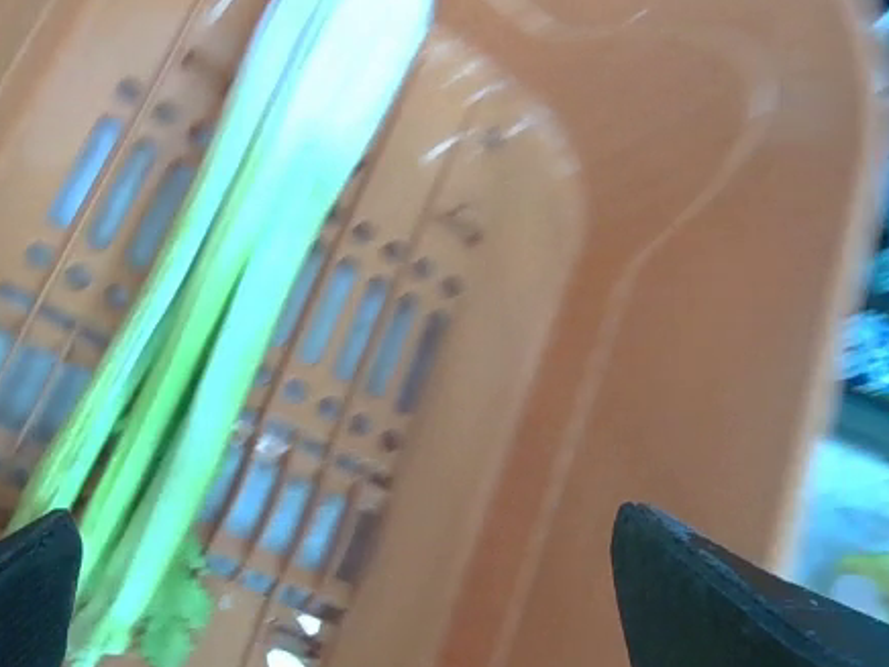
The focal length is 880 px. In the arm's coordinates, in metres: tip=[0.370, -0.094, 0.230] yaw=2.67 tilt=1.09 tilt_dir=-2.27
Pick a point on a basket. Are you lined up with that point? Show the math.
Basket: pixel (555, 349)
Going straight down, the gripper lands at: (154, 543)
Gap right in the image ≈ 0.184 m
Gap up in the image ≈ 0.091 m
Image right, in the arm's axes = (cos(yaw), sin(yaw)) = (cos(2.67), sin(2.67)) = (-0.891, 0.454)
Image up, in the arm's axes = (-sin(yaw), cos(yaw)) = (-0.454, -0.891)
Move = gap right · image right + gap up · image up = 0.184 · (-0.891, 0.454) + 0.091 · (-0.454, -0.891) = (-0.205, 0.002) m
Goal = tip + move = (0.370, -0.094) + (-0.205, 0.002) = (0.165, -0.092) m
Length of the move = √((-0.205)² + 0.002²) = 0.205 m
Lined up (within 0.02 m)? 0.205 ≥ 0.02, so no
